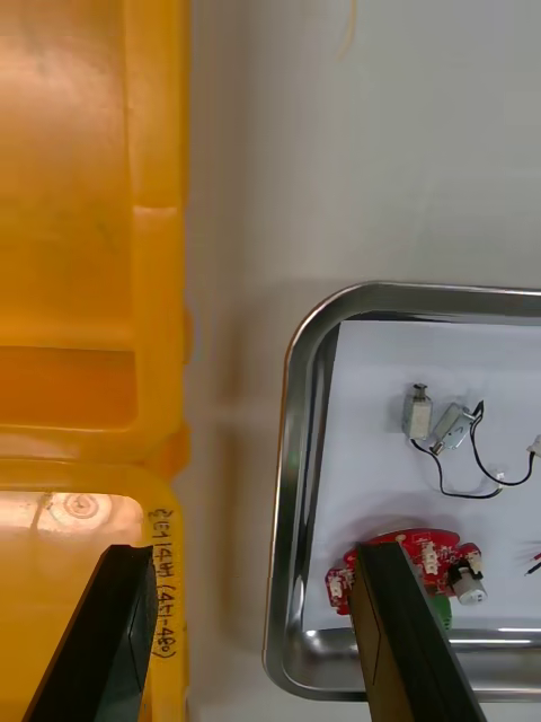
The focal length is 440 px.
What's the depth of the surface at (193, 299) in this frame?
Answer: Somewhere near 21.3 centimetres.
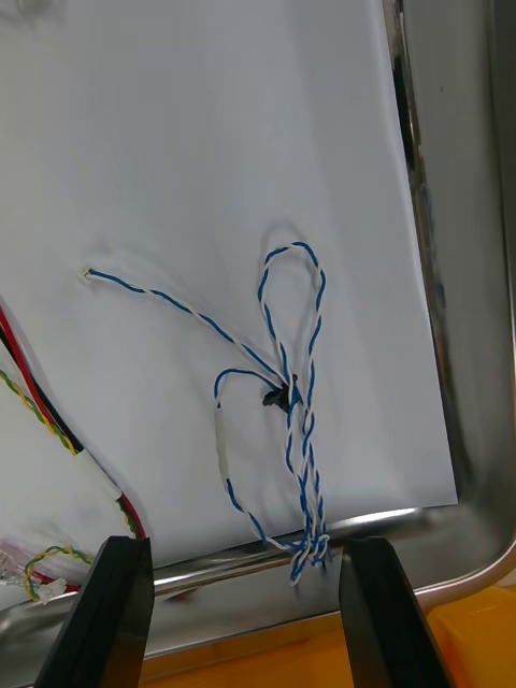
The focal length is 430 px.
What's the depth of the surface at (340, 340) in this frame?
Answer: Somewhere near 14.7 centimetres.
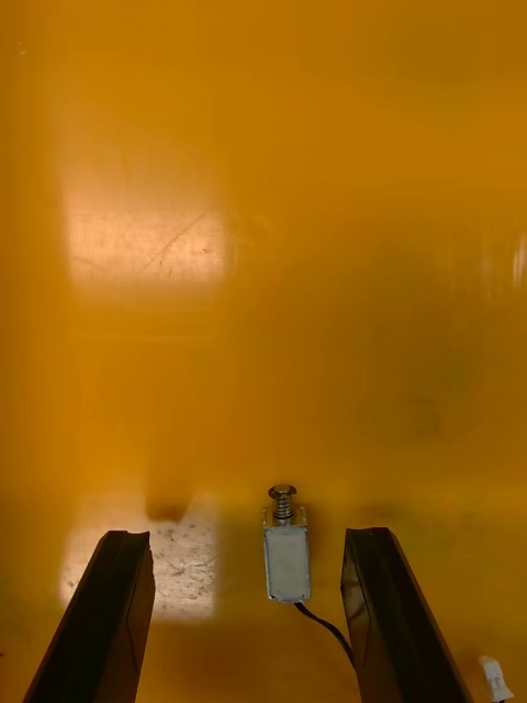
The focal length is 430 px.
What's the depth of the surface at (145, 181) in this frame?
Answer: Somewhere near 10.2 centimetres.
